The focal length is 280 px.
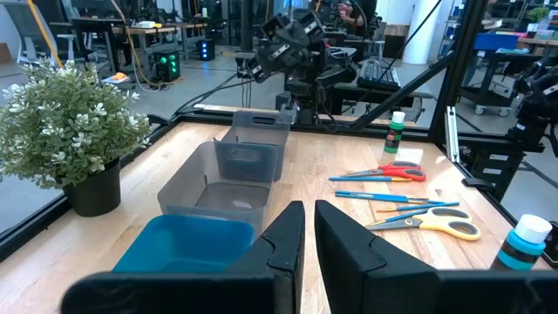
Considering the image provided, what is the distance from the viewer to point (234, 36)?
4.850m

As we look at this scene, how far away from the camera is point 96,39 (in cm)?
370.5

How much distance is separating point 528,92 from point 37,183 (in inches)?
40.11

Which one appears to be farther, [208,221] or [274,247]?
[208,221]

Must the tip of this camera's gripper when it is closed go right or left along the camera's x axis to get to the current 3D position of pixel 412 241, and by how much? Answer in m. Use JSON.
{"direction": "right", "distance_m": 0.187}

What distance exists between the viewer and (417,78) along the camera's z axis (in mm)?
716

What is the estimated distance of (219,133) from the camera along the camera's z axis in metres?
0.759

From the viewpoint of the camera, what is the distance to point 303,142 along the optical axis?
28.80 inches

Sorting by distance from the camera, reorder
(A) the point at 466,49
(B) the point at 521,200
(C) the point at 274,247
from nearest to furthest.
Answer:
(C) the point at 274,247
(A) the point at 466,49
(B) the point at 521,200

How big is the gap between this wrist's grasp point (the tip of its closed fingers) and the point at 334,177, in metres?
0.478

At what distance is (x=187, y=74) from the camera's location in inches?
179.98

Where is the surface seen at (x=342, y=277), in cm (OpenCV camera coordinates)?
(1.6, 3.1, 7.3)

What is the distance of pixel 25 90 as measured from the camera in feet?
1.051

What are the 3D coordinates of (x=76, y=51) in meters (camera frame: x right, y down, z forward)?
(-2.591, -1.364, 3.528)

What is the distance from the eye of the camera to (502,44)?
2926mm

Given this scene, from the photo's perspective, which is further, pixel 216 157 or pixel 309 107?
pixel 309 107

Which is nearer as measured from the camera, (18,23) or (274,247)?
(274,247)

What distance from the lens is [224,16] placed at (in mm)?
4736

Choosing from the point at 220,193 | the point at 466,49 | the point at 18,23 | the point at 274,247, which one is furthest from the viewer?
the point at 18,23

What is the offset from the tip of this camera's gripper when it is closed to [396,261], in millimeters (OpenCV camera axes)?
(15, 3, -49)

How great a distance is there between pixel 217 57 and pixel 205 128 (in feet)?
15.727

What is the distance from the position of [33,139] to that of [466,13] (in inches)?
32.95

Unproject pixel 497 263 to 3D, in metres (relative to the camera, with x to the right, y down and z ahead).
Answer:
(0.271, 0.130, 0.350)

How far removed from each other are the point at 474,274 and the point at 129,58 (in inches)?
186.44

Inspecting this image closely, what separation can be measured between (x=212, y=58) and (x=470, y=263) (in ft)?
17.684

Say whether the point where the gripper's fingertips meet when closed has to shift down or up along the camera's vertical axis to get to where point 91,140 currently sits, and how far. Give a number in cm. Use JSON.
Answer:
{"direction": "up", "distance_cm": 4.3}

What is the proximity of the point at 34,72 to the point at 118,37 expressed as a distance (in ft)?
13.885
